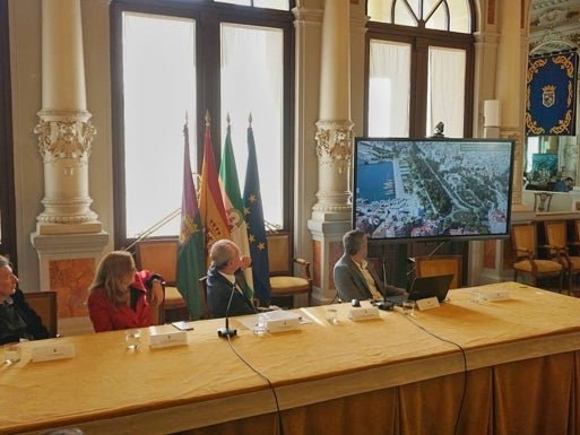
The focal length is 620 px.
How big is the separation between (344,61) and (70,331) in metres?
3.66

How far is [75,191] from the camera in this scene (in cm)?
517

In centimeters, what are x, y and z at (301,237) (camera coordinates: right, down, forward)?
(12, 21, 650)

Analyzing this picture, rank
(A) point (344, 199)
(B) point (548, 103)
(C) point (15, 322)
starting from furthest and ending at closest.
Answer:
(B) point (548, 103), (A) point (344, 199), (C) point (15, 322)

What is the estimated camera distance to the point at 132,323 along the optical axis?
3458 mm

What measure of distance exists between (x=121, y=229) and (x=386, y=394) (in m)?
3.72

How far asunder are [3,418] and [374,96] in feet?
18.3

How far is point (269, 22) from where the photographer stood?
633 cm

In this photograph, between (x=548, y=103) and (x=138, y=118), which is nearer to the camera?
(x=138, y=118)

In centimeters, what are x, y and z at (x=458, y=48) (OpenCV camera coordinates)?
(203, -205, 739)

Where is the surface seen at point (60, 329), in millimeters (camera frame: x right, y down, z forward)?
(-1896, 925, 5113)

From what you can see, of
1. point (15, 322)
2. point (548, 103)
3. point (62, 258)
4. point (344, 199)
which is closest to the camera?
point (15, 322)

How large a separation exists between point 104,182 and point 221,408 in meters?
3.69

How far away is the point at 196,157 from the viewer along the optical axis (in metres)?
6.07

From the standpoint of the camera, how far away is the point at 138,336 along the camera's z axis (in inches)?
121

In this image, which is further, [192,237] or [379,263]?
[379,263]

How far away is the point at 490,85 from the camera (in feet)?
24.6

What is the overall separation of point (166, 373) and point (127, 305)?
990mm

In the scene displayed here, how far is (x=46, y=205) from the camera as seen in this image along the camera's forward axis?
5.15 meters

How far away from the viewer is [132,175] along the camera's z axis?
19.2 ft

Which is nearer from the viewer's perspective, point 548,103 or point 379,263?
point 379,263

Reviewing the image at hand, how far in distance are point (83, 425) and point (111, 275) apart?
4.33 ft

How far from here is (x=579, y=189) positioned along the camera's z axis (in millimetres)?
9051
